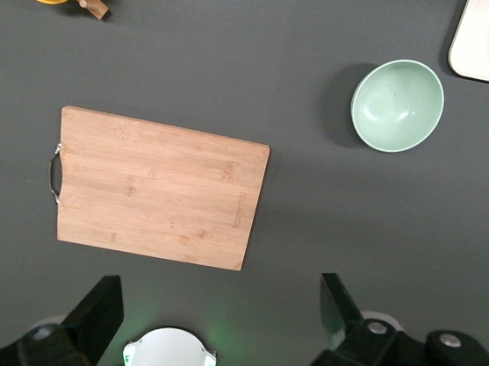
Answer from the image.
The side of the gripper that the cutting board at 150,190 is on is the left.
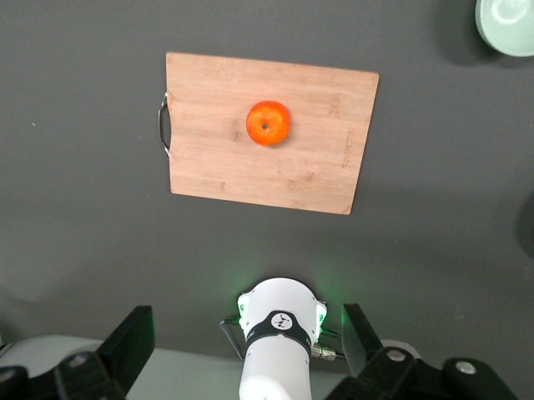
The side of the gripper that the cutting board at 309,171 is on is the right.
